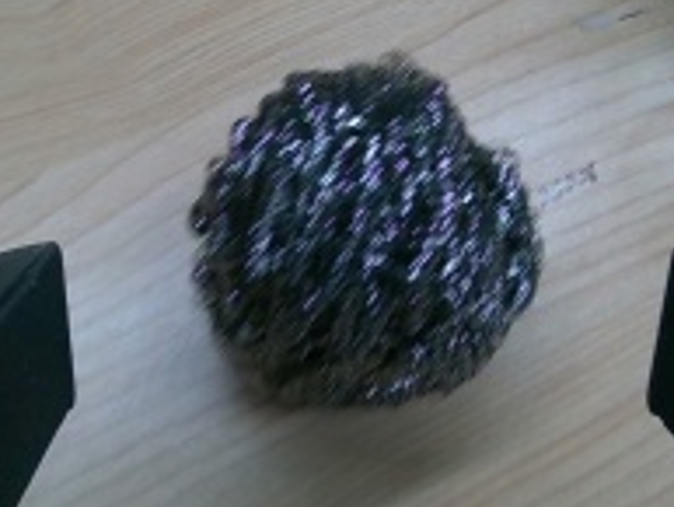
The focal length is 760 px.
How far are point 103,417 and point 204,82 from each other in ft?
0.277

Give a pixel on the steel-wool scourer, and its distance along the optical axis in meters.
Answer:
(364,253), 0.114 meters

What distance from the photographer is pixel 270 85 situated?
7.33 inches

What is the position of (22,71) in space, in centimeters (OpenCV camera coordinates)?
(-7.8, -4.5, 18.3)

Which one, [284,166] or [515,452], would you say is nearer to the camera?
[284,166]

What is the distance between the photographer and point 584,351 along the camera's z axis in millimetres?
161

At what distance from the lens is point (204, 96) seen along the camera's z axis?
7.22 inches

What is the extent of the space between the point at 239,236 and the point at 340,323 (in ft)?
0.068

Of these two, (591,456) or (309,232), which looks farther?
(591,456)

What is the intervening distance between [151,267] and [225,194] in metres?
0.049

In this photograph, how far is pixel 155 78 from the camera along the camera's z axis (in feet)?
0.605

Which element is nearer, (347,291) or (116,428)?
(347,291)

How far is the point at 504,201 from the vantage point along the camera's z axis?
12.4cm

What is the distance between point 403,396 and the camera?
13.2 centimetres

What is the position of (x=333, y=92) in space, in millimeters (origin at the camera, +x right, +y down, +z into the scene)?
(-1, -25, 120)

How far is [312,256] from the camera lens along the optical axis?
0.375ft

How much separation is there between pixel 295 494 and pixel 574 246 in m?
0.081

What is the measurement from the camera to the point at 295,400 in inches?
5.99
